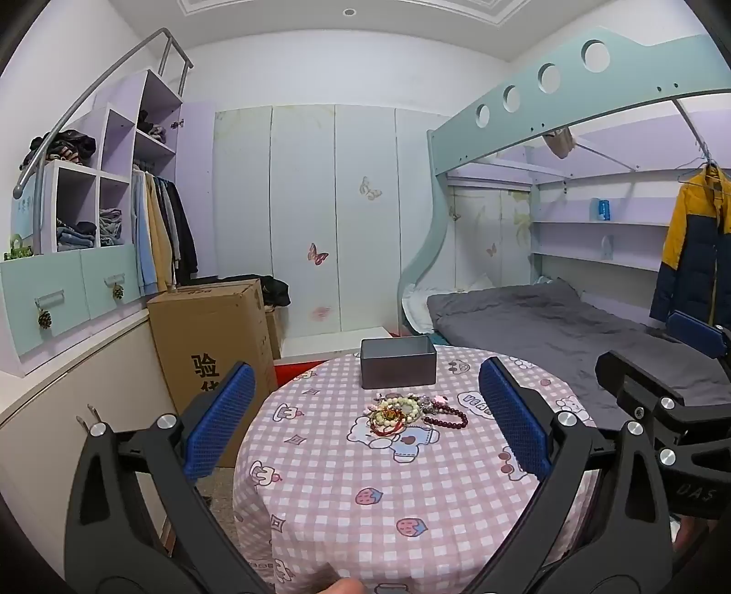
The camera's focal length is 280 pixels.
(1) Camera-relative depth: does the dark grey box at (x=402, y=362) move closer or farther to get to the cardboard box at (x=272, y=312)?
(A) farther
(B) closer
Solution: (A) farther
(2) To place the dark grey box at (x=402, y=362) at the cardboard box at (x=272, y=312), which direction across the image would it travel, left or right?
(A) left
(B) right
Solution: (A) left
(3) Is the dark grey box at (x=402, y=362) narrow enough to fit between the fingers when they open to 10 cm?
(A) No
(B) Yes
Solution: (A) No
